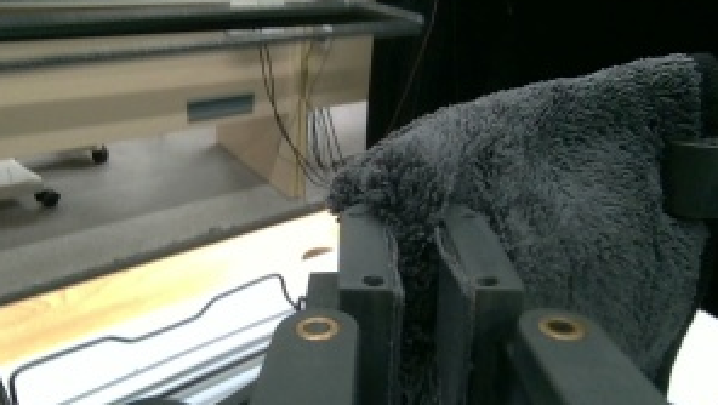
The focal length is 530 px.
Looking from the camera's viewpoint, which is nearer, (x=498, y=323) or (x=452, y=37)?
(x=498, y=323)

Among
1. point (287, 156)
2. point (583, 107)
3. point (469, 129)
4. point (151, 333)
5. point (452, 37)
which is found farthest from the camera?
point (287, 156)

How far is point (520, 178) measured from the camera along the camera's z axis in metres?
0.129

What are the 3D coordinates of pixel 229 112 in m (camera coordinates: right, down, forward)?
(-0.387, -0.267, 1.576)

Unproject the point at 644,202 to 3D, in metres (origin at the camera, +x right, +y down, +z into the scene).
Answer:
(0.086, 0.000, 0.160)

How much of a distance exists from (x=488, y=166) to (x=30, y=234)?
1.738 m

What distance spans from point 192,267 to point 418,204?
467 mm

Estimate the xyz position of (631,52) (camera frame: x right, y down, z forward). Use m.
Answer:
(0.624, -0.343, 1.211)

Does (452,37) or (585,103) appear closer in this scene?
(585,103)

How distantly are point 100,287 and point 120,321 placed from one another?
5.6 centimetres

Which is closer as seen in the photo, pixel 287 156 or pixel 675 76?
pixel 675 76

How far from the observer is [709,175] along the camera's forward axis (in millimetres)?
155

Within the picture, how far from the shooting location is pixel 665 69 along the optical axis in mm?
157

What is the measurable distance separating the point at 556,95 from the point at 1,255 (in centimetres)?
166.8

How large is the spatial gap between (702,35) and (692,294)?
115.2 centimetres

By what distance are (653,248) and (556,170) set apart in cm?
4.6

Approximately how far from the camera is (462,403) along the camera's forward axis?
75 mm

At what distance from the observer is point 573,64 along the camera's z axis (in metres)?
1.335

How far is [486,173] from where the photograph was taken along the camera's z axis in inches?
4.67

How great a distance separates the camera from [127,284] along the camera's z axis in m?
0.493

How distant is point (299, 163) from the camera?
1827mm

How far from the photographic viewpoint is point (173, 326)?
1.398ft

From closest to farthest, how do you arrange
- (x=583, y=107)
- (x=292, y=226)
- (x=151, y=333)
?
(x=583, y=107) < (x=151, y=333) < (x=292, y=226)
